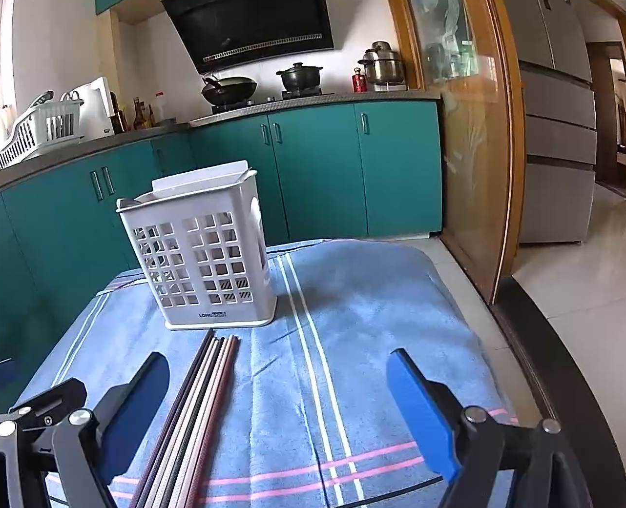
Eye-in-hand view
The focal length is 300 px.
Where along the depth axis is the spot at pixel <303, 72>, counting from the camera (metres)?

1.419 m

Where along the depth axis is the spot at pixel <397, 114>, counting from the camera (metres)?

1.309 m

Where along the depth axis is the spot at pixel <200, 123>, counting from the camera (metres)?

1.341 m

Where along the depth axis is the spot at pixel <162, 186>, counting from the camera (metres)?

0.320 m

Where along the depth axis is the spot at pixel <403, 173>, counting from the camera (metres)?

1.439 m

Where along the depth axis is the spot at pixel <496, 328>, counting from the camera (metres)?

0.923 m

